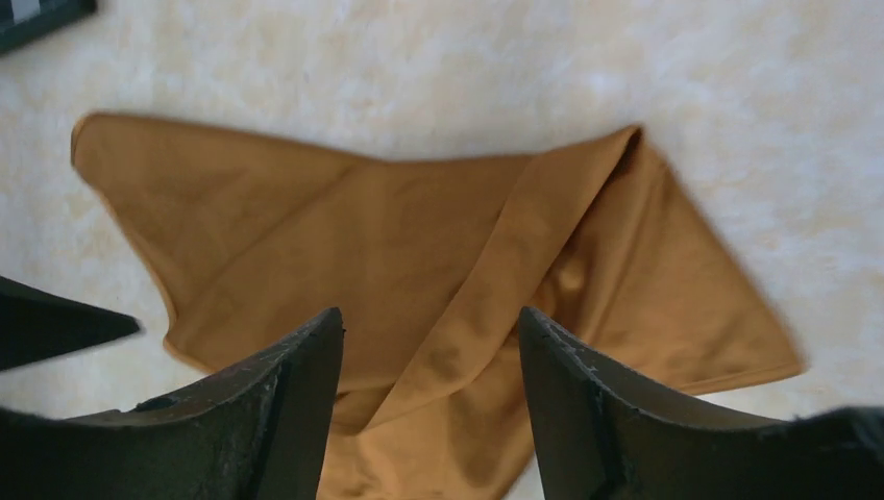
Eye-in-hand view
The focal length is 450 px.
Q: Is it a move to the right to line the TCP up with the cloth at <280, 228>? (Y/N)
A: N
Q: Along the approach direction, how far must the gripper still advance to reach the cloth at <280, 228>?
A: 16 cm
